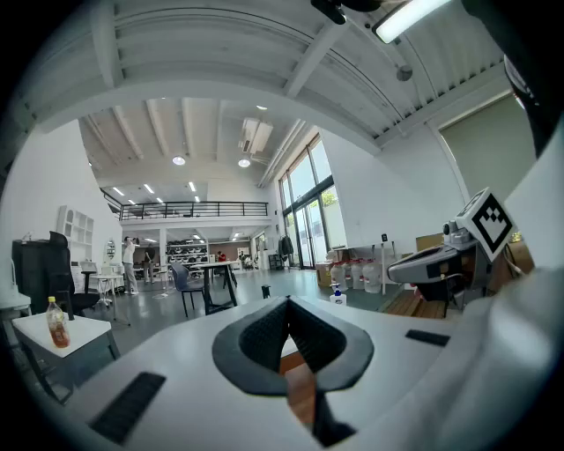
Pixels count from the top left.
In this image, which is closer: the spot at pixel (312, 109) or the spot at pixel (293, 261)? Answer in a sentence.
Answer: It's the spot at pixel (312, 109).
depth from camera for the spot at pixel (171, 259)
(in feet) Answer in a sentence.
Answer: I'd say 15.5 feet.
Tell me if the spot at pixel (188, 168) is nearer to the camera than 30 feet.
Answer: yes
Is the spot at pixel (266, 198) less than 10 feet away from where the picture was taken?
Answer: no
What's the depth to the spot at pixel (310, 245)? (in feet) Tell me briefly.
Answer: Close to 14.9 feet.
